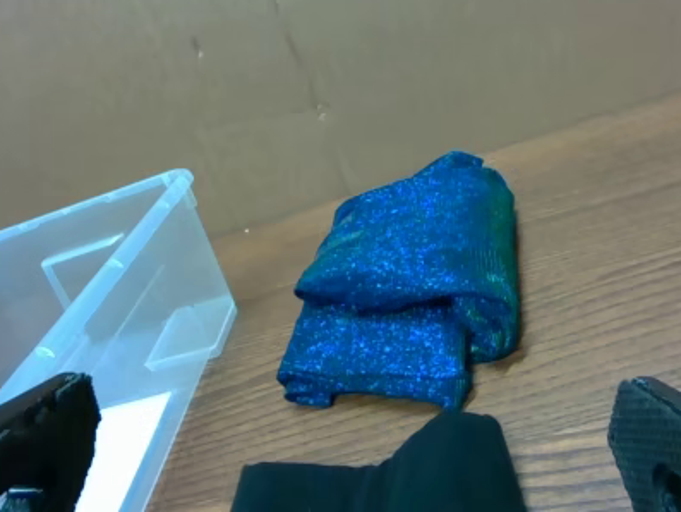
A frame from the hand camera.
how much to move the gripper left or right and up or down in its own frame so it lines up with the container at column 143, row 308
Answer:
You'd move 14.5 centimeters left and 15.3 centimeters down.
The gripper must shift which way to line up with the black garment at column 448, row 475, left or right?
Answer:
Right, judging by the image.
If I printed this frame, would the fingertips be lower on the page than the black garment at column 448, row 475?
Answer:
No.
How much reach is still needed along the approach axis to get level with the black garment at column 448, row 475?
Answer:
12.0 centimeters.
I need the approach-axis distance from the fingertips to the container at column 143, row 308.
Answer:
24.2 centimeters or so.
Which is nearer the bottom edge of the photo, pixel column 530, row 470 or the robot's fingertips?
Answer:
Pixel column 530, row 470 is closer to the bottom edge than the robot's fingertips.
